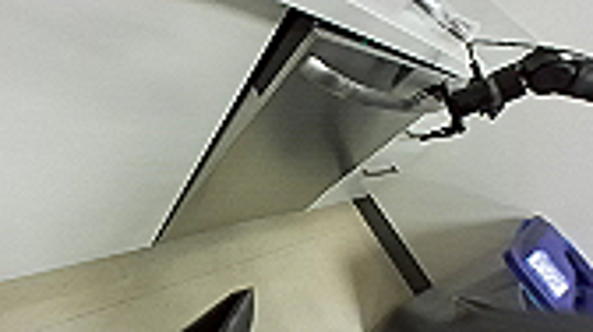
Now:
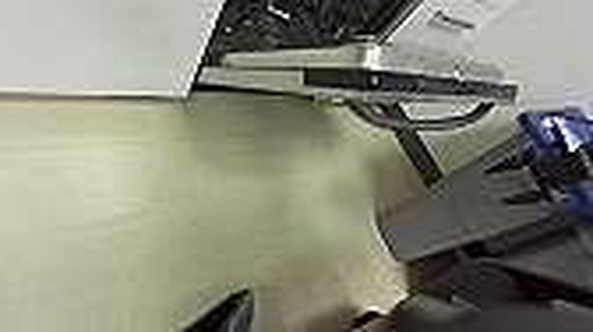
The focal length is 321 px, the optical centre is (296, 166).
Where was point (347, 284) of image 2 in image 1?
out of view
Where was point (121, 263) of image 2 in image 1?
out of view
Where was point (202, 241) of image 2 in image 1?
out of view
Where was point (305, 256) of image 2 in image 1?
out of view
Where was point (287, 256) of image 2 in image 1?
out of view
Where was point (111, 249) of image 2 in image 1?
out of view
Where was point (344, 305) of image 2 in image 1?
out of view
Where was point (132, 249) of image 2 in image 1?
out of view
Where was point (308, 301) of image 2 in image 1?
out of view
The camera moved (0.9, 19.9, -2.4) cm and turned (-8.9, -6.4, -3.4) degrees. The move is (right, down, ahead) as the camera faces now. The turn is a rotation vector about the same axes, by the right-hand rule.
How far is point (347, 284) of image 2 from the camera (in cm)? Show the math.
Match in image 1: out of view, so can't triangulate
Depth ≈ 107.1 cm
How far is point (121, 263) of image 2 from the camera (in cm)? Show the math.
Match in image 1: out of view, so can't triangulate
Depth ≈ 77.3 cm
